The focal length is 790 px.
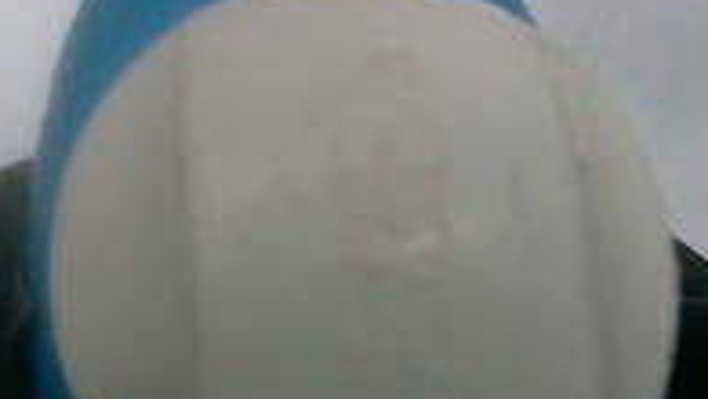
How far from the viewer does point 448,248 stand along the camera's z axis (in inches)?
2.26

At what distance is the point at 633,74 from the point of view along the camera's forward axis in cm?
45.4

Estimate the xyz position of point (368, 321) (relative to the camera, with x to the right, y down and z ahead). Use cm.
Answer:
(0.1, 0.8, 5.6)

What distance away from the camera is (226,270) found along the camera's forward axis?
0.056m

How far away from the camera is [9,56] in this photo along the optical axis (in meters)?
0.432

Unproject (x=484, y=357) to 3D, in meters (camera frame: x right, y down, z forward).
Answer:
(0.009, 0.011, 0.057)

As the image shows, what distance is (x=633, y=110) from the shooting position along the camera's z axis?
0.452 meters

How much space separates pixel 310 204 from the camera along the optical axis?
57 millimetres

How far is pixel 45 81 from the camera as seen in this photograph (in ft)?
1.414

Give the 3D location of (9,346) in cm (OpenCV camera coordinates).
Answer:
(-3.3, 1.4, 7.3)

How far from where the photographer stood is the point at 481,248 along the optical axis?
5.8 centimetres

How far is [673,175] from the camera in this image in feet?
1.473
